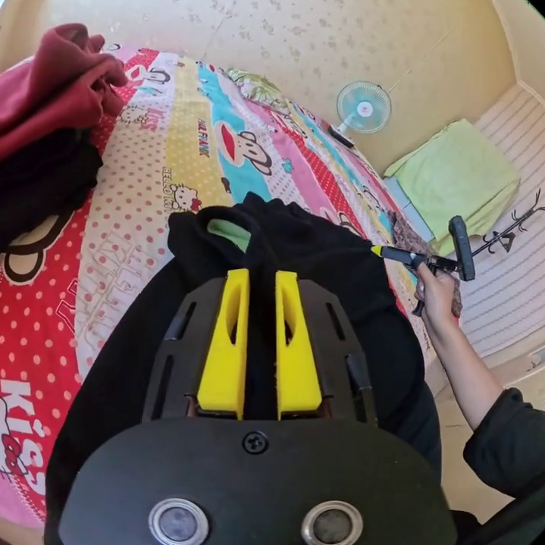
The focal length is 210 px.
From where this photo was taken, how far away is the point at (340, 349)?

~7.8 centimeters

Which of the point at (147, 193) and the point at (89, 183) is at the greater distance from the camera?

The point at (147, 193)

Is the point at (320, 139) more in the foreground than the point at (89, 249)? Write 1 for yes and 0 for no.

0

What's the spatial distance between the point at (147, 193) and the point at (320, 139)?

~98.6 centimeters

Give me the direct distance from the point at (415, 122) to the point at (89, 183).

~224.3 centimeters

